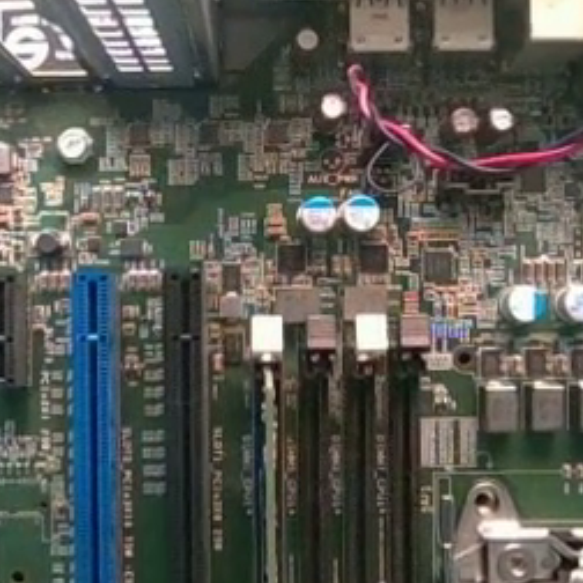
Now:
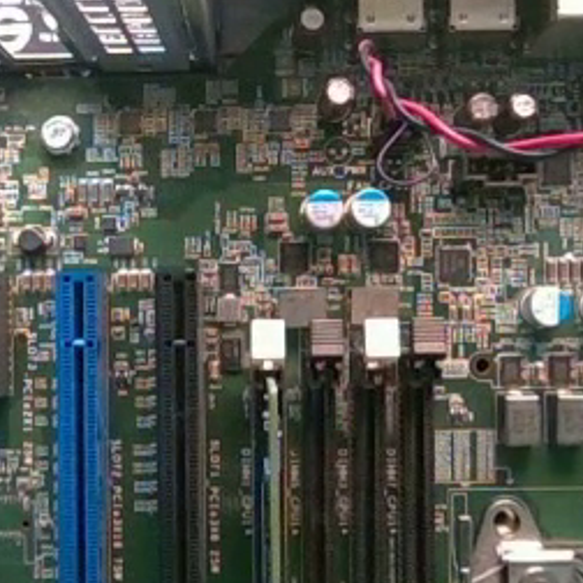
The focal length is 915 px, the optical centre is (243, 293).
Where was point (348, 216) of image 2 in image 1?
[340, 221]
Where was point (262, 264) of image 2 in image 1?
[261, 265]
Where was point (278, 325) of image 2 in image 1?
[276, 320]
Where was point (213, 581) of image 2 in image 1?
[217, 558]
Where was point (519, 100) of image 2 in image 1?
[497, 114]
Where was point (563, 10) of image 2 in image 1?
[536, 33]
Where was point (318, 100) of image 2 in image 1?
[313, 114]
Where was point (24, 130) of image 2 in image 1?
[41, 141]
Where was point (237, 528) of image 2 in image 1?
[238, 508]
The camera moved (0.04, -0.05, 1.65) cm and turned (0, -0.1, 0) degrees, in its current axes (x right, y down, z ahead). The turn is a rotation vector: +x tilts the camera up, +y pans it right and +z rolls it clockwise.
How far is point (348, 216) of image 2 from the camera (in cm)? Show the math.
Same point in image 1: (340, 221)
Lens distortion: small
With the camera's turn undone = (340, 221) rotated by (0, 0.1, 0) degrees = (342, 221)
Disparity in x = 342 - 348 = -6 px, too small to triangulate
Depth: about 19.1 cm
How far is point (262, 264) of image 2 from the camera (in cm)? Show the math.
Same point in image 1: (261, 265)
Lens distortion: small
With the camera's turn undone = (261, 265) rotated by (0, 0.1, 0) degrees = (263, 265)
Disparity in x = 263 - 262 = 1 px, too small to triangulate
Depth: about 19.6 cm
